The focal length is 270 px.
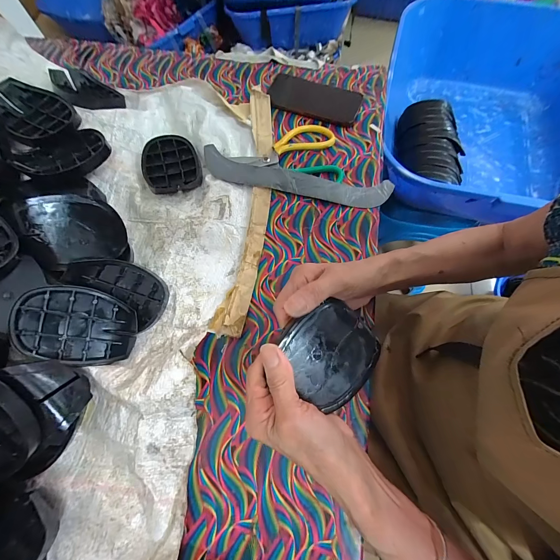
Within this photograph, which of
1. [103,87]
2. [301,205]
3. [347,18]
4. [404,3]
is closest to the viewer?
[301,205]

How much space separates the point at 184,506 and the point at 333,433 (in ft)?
0.647

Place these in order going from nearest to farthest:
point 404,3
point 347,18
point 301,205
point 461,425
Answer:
point 461,425 < point 301,205 < point 347,18 < point 404,3

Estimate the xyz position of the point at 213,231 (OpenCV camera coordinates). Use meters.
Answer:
(-0.095, -0.069, 0.387)

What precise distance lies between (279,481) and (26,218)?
15.82 inches

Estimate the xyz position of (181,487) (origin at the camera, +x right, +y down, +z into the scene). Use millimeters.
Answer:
(-104, 220, 289)

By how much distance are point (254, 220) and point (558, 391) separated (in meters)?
0.363

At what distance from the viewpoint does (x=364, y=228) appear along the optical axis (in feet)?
1.295

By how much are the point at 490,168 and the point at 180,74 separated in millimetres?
778

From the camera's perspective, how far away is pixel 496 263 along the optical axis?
1.110ft

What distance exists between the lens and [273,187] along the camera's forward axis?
1.363 feet

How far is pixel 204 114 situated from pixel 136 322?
13.60 inches

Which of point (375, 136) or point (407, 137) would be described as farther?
point (407, 137)

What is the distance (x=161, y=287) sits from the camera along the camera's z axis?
362 mm

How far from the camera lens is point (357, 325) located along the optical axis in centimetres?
27.2

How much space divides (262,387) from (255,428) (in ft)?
0.106

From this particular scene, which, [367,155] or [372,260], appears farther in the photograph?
[367,155]

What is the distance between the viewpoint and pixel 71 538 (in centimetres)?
28.2

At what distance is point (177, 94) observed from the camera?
469mm

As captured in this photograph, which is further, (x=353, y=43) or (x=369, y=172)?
(x=353, y=43)

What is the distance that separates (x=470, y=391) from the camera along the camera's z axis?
1.058 ft

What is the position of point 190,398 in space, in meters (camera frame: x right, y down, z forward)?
(-0.095, 0.125, 0.288)

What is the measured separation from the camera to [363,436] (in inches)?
11.97
